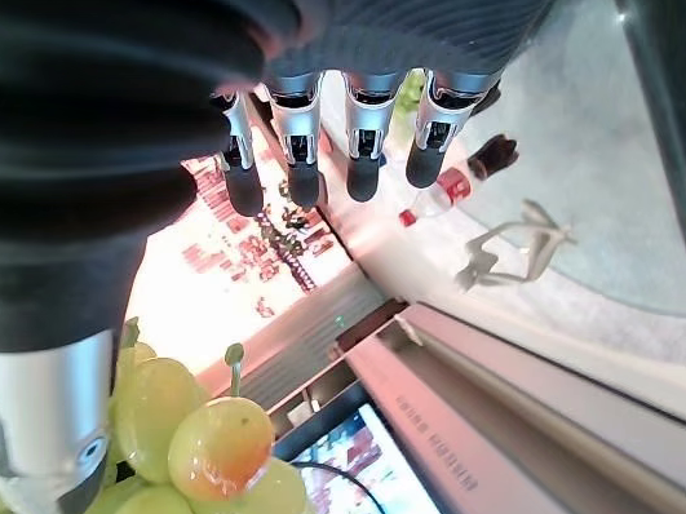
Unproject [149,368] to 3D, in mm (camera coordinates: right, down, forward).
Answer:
(-56, 33, 117)

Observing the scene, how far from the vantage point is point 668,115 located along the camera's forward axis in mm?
486

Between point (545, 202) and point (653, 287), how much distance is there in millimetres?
210

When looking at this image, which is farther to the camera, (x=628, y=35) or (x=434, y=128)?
(x=628, y=35)

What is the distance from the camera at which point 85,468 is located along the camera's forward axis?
0.064 m

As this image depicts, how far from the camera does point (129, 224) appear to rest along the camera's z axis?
0.159 ft

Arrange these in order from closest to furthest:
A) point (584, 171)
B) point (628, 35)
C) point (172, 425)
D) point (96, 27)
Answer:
point (96, 27) → point (172, 425) → point (628, 35) → point (584, 171)

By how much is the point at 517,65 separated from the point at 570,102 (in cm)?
9.5

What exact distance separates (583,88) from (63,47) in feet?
2.132

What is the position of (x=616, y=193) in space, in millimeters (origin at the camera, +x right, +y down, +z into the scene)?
(391, -89, 609)

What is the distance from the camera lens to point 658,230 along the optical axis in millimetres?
587

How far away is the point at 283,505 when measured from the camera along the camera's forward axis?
0.378 feet

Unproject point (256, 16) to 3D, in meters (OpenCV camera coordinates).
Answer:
(-0.011, -0.029, 0.054)

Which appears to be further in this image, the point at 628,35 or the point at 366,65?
the point at 628,35

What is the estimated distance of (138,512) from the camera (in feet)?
0.344

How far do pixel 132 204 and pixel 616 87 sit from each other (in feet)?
2.034

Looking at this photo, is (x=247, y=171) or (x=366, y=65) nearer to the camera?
(x=366, y=65)

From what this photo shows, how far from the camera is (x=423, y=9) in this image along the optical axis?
0.064 meters

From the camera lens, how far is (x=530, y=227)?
0.759m

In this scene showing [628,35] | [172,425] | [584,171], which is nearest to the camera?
[172,425]

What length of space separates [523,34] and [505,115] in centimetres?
68.1

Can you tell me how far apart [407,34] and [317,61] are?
1.5 centimetres

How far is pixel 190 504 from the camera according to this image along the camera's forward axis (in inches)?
4.32
